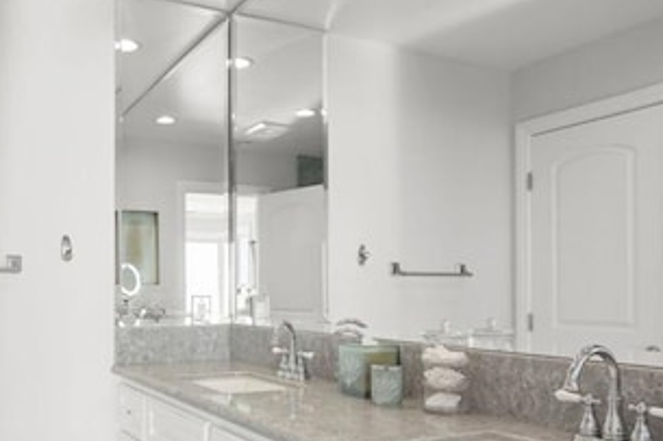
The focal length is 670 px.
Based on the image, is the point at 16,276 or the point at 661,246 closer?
the point at 661,246

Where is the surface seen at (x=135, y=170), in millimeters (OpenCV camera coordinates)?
(-807, -206, 2710)

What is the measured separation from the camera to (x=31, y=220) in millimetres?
2404

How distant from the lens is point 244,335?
9.19 feet

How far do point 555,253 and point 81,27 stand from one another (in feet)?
6.52

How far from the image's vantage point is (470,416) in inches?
66.5

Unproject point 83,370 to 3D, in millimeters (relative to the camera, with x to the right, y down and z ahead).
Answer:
(-964, 581, 2464)

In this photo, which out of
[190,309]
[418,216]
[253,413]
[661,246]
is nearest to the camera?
[661,246]

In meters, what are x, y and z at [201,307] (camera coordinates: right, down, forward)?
(-0.57, 0.38, 2.84)

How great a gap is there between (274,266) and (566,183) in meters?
1.38

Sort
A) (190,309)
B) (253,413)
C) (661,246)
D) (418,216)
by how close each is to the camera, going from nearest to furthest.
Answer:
1. (661,246)
2. (253,413)
3. (418,216)
4. (190,309)

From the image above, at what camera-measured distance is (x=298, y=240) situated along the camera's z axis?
259 centimetres

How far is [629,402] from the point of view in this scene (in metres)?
1.40

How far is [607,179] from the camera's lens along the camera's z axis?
4.74 feet

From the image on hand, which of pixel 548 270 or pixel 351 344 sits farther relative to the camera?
pixel 351 344

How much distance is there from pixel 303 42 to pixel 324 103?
28cm

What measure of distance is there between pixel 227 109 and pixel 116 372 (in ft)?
4.02

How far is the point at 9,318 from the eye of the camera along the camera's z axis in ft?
7.62

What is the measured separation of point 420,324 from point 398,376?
184 mm

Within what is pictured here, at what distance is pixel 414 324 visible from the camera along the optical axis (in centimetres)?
197

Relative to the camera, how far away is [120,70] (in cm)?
271

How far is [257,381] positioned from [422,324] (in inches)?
29.4

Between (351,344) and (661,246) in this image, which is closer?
(661,246)
